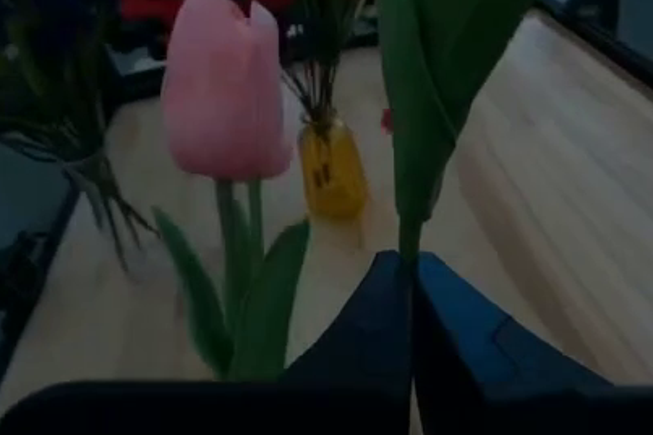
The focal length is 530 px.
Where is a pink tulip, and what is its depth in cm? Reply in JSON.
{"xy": [222, 90], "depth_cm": 13.0}
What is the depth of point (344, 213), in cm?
54.0
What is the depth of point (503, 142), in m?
0.606
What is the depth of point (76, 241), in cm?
58.9
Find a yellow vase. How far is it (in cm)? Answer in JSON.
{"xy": [331, 163], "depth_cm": 51.9}
